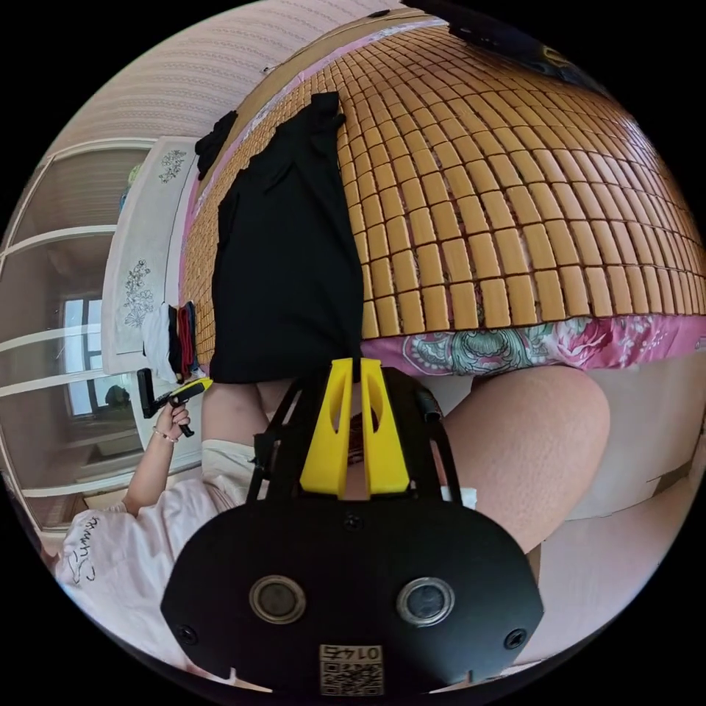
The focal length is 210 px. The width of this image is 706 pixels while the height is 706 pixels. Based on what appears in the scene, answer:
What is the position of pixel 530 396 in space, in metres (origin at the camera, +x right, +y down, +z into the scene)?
(0.129, 0.025, 0.116)

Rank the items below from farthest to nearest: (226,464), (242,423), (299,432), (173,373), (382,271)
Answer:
(173,373), (242,423), (226,464), (382,271), (299,432)

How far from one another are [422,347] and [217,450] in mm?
434

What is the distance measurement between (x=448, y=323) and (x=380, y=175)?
173 mm

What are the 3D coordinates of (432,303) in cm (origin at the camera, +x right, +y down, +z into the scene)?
(6.6, -4.8, 16.1)

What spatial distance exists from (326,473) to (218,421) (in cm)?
47.8

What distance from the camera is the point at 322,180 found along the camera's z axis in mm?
199

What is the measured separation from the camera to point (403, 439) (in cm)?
7.1

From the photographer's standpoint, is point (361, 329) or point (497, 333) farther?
point (361, 329)

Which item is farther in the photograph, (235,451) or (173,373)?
(173,373)

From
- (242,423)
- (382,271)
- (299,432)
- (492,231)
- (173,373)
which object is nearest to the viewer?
(299,432)

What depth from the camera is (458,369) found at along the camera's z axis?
174 mm

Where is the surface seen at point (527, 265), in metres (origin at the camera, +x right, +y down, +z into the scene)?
(0.130, -0.071, 0.111)

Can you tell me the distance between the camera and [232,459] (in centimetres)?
33.9

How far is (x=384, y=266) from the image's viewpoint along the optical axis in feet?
0.596

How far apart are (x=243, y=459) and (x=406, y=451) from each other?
15.57 inches

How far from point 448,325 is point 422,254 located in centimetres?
6.6

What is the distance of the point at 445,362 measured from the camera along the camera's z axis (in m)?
0.178

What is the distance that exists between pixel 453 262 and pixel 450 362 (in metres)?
0.087

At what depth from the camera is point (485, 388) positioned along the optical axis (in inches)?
6.26

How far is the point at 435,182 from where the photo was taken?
0.138 m

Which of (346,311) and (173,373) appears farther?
(173,373)

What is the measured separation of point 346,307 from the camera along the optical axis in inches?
7.94
